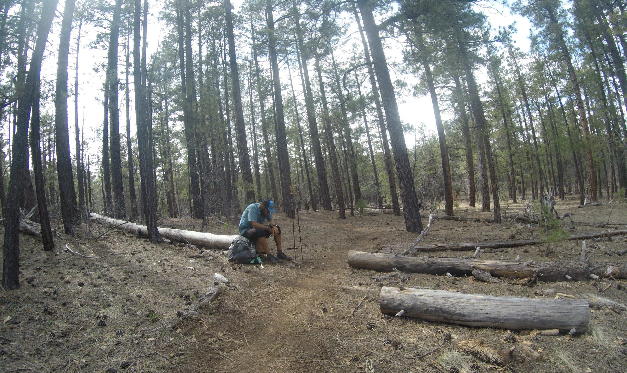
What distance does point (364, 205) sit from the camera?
50.2 ft

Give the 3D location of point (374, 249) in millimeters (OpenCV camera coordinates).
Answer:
(1482, 1540, 6937)

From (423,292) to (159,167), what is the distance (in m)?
20.8

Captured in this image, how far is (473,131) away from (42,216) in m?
14.3

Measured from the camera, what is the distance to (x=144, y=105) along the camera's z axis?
23.2 ft

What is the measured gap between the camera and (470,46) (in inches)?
375

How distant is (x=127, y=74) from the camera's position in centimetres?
972

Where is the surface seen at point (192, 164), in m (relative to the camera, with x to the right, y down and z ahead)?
(-5.55, -1.01, 12.96)

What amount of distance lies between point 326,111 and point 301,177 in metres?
19.7

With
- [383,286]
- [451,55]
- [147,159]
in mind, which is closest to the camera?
[383,286]

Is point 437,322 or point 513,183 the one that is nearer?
point 437,322

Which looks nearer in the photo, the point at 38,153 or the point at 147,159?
the point at 38,153

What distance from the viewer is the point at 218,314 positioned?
370 centimetres

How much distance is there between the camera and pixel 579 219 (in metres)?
11.6

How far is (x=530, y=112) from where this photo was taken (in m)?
23.3

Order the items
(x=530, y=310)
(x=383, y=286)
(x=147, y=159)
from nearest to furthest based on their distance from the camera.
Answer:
(x=530, y=310)
(x=383, y=286)
(x=147, y=159)

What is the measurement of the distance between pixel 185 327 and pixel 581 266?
5.83 meters

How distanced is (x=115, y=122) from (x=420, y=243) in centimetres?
1334

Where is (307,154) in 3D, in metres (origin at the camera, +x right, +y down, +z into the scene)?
(-0.65, -3.34, 29.52)

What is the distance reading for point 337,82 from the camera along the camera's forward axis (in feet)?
56.7

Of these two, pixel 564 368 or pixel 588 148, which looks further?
pixel 588 148

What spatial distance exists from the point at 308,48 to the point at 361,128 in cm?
1170

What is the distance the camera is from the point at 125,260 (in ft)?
17.2
